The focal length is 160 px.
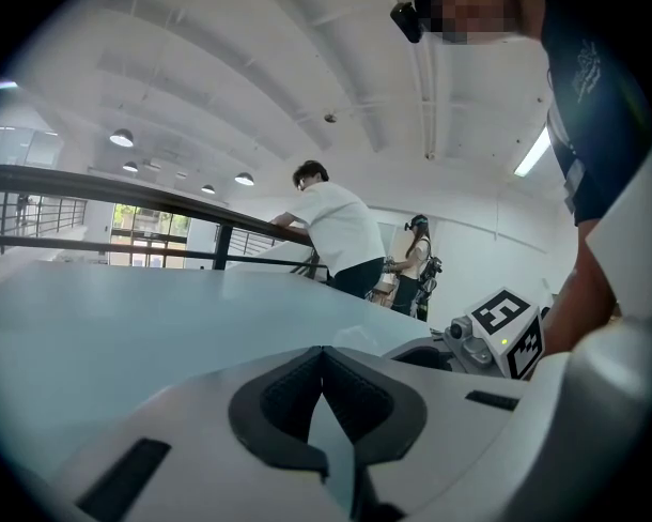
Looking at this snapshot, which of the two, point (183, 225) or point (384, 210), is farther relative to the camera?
point (183, 225)

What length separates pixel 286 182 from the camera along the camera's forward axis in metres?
4.395

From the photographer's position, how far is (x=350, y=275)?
0.917 metres

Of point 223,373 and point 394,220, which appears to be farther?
point 394,220

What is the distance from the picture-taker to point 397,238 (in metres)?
3.566

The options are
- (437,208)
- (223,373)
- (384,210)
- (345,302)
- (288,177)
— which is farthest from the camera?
(288,177)

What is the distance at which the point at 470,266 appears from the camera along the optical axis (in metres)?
2.438

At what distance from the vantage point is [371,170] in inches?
131.90

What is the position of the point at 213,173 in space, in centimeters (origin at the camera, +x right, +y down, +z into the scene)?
(-433.5, -342.6, 505.9)

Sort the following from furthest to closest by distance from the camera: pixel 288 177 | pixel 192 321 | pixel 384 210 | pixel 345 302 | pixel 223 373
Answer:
pixel 288 177 → pixel 384 210 → pixel 345 302 → pixel 192 321 → pixel 223 373

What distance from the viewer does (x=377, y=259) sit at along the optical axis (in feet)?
3.043

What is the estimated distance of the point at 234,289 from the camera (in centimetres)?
49.2

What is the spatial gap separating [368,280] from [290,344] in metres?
0.706

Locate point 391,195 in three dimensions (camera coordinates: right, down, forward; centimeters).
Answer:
(137.8, -138.2, 314.3)

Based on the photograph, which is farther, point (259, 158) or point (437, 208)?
point (259, 158)

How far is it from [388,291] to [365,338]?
1.231 meters

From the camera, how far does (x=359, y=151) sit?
3490 mm

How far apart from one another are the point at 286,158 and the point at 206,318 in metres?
5.412

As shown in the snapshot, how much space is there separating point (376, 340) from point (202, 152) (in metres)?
6.498

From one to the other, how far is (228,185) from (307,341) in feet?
23.942

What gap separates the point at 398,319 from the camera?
63.2 cm

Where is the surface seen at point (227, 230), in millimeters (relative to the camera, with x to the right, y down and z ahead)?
(-493, -156, 723)

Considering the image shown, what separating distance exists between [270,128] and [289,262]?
4.052 m
